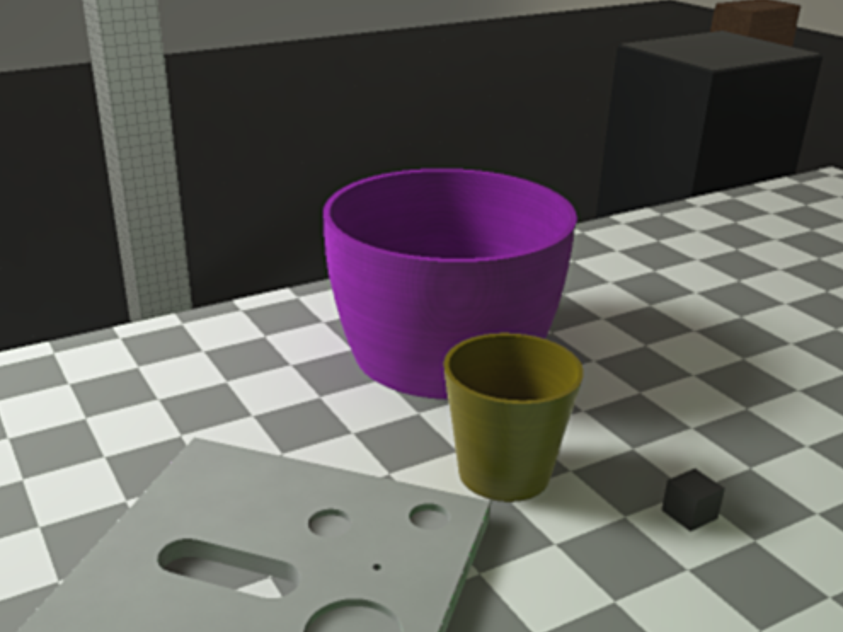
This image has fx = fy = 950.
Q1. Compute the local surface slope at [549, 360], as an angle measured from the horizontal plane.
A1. 81 degrees

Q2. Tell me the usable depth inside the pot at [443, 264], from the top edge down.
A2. 4.6 inches

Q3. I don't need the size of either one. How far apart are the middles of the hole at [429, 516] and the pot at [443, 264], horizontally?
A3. 8.7 inches

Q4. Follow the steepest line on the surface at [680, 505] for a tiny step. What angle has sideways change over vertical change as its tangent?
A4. 0 degrees

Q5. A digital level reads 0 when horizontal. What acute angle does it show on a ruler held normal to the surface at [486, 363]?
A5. 9 degrees

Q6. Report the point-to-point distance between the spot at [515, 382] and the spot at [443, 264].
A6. 3.5 inches

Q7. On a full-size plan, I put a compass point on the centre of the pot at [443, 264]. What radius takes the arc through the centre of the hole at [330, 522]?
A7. 9.4 inches

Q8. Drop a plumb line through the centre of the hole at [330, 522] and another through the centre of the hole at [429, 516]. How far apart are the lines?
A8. 2.3 inches

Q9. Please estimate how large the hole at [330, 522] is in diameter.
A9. 1.0 inches

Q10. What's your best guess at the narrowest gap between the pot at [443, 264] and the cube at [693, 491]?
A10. 5.9 inches

